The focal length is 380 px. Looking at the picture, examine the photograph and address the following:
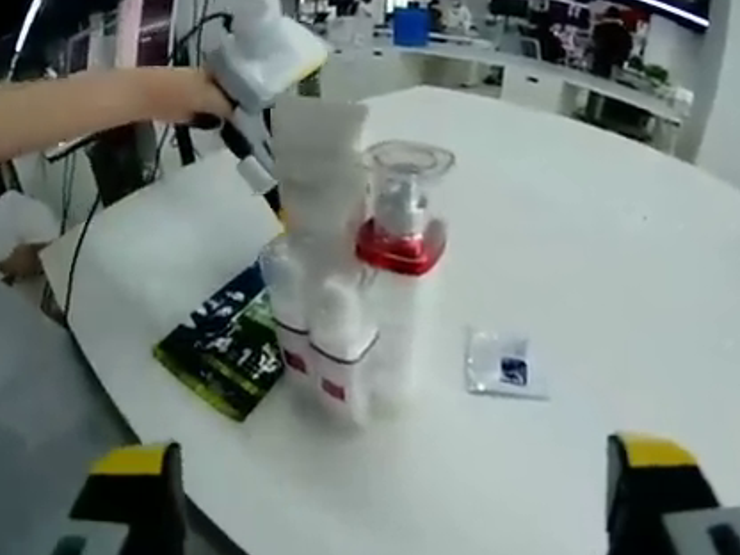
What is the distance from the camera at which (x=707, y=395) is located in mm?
214

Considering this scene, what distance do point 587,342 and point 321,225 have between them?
0.792 ft

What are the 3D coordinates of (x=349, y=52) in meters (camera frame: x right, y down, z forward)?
(-0.184, -1.734, 2.512)

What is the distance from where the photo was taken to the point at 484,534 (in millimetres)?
167

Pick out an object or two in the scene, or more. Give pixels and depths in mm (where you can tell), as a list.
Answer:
- clear packet (507, 367)
- tube (313, 235): 185 mm

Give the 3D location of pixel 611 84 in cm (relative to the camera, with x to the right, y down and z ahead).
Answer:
(184.8, -152.0, 217.9)

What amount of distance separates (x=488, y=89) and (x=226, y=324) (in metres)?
4.175

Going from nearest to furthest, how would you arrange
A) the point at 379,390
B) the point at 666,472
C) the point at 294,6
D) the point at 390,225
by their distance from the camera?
1. the point at 666,472
2. the point at 390,225
3. the point at 379,390
4. the point at 294,6

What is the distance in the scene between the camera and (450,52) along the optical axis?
2272mm

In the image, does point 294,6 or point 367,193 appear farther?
point 294,6

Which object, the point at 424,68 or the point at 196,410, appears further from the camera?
the point at 424,68

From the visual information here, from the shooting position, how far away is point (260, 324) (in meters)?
0.293

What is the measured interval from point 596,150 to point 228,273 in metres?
0.775

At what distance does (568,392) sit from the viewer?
239mm

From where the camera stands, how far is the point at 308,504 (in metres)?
0.185

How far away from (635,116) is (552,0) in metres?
2.276

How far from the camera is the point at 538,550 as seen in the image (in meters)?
0.154

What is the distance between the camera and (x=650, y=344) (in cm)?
26.6
